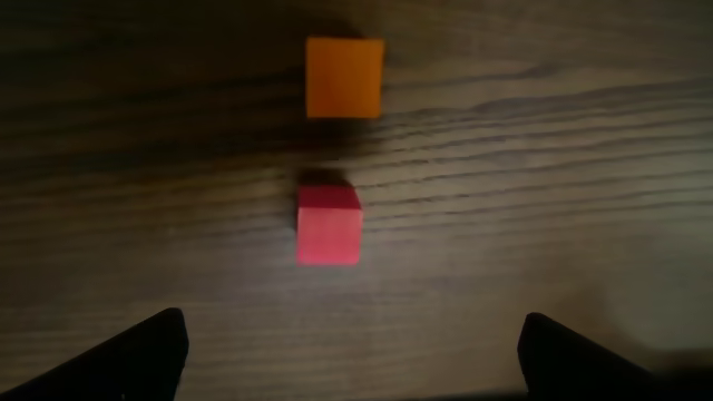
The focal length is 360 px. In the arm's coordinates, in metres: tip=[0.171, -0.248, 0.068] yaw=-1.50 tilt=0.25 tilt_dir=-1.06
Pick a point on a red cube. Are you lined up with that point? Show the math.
Red cube: pixel (330, 216)
Where the gripper would land: (327, 241)
Gap right in the picture ≈ 0.002 m
Gap up in the picture ≈ 0.012 m
Picture right, in the arm's axes = (cos(yaw), sin(yaw)) = (cos(-1.50), sin(-1.50)) = (0.071, -0.997)
Picture up, in the arm's axes = (-sin(yaw), cos(yaw)) = (0.997, 0.071)
Move = gap right · picture right + gap up · picture up = 0.002 · (0.071, -0.997) + 0.012 · (0.997, 0.071) = (0.012, -0.001) m
New position = tip + move = (0.171, -0.248) + (0.012, -0.001) = (0.183, -0.249) m
Length of the move = √(0.012² + (-0.001)²) = 0.012 m
Lined up (within 0.02 m)? 0.012 < 0.02, so yes
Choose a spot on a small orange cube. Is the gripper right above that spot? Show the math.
Small orange cube: pixel (345, 60)
Where the gripper would land: (327, 241)
Gap right in the picture ≈ 0.009 m
Gap up in the picture ≈ 0.070 m
Picture right, in the arm's axes = (cos(yaw), sin(yaw)) = (cos(-1.50), sin(-1.50)) = (0.071, -0.997)
Picture up, in the arm's axes = (-sin(yaw), cos(yaw)) = (0.997, 0.071)
Move = gap right · picture right + gap up · picture up = 0.009 · (0.071, -0.997) + 0.070 · (0.997, 0.071) = (0.070, -0.004) m
New position = tip + move = (0.171, -0.248) + (0.070, -0.004) = (0.241, -0.252) m
Length of the move = √(0.070² + (-0.004)²) = 0.070 m
Lined up (within 0.02 m)? 0.070 ≥ 0.02, so no
